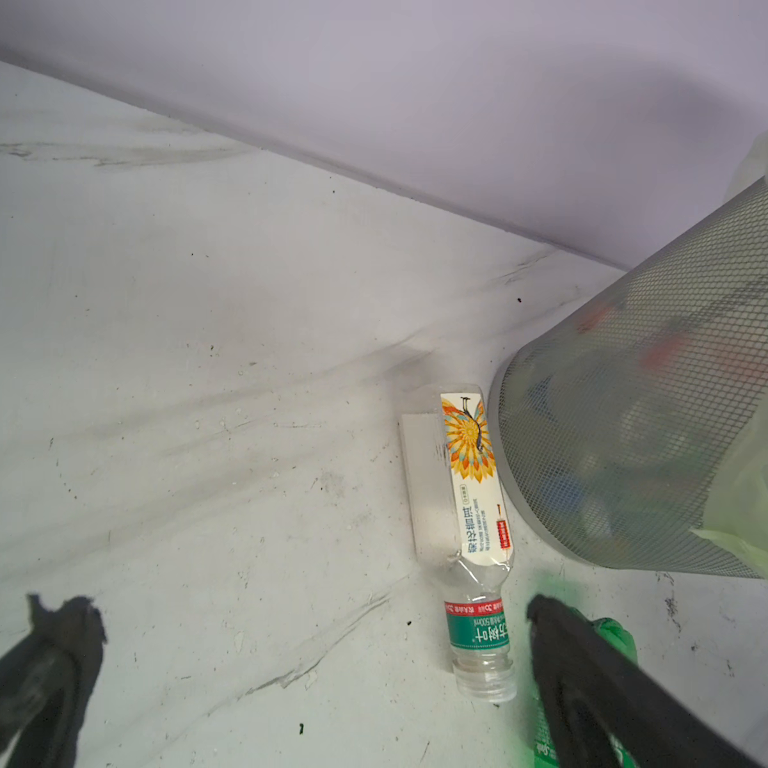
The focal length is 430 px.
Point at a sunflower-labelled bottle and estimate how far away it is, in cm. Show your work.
Pixel: (459, 521)
Edge pixels: (416, 552), (510, 536)
Size in the image = sqrt((510 - 416)**2 + (552 - 536)**2) = 95 px
Physical size ~ 7.0 cm
Distance from the camera = focal length * physical size / size in the image = 430 * 7.0 / 95 = 31.7 cm
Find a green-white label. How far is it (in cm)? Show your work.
Pixel: (477, 619)
Edge pixels: (448, 627), (505, 623)
Size in the image = sqrt((505 - 448)**2 + (627 - 623)**2) = 57 px
Physical size ~ 3.9 cm
Distance from the camera = focal length * physical size / size in the image = 430 * 3.9 / 57 = 29.4 cm
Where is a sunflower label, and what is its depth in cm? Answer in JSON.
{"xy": [468, 441], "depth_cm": 32.0}
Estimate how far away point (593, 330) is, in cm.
32.5
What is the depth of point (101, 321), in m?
0.333
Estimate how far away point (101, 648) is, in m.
0.097
